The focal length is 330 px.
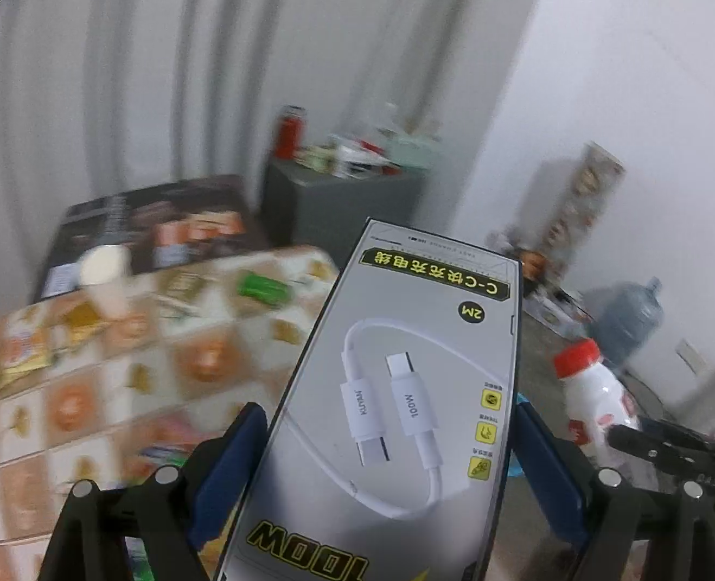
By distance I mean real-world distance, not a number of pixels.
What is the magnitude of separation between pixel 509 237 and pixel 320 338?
5.647 feet

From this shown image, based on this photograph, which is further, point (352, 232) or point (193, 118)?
point (352, 232)

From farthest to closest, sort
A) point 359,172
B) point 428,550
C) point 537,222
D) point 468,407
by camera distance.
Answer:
1. point 537,222
2. point 359,172
3. point 468,407
4. point 428,550

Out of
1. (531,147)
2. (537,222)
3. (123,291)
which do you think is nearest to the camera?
(123,291)

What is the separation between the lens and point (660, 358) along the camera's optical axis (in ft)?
3.692

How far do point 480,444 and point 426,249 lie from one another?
3.28 inches

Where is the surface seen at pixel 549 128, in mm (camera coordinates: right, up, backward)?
(902, 815, -1294)

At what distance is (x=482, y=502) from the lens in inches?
3.08

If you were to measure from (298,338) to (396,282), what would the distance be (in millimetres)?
325

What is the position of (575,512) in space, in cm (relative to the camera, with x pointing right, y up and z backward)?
(5.2, -5.3, -5.4)

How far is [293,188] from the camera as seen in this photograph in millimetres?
1005

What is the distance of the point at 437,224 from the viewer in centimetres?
143.2

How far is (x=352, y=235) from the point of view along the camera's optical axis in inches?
48.40

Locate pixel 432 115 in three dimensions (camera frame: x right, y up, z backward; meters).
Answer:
(0.312, 0.776, -1.301)

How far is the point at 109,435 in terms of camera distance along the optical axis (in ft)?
0.889

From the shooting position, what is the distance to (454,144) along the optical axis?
1.256 metres

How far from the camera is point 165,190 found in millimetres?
787

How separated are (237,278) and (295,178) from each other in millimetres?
612

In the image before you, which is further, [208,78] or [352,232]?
[352,232]

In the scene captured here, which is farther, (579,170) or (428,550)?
(579,170)

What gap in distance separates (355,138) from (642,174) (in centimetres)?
130.6

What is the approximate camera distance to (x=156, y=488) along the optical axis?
0.202ft

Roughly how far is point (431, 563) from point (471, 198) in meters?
1.434
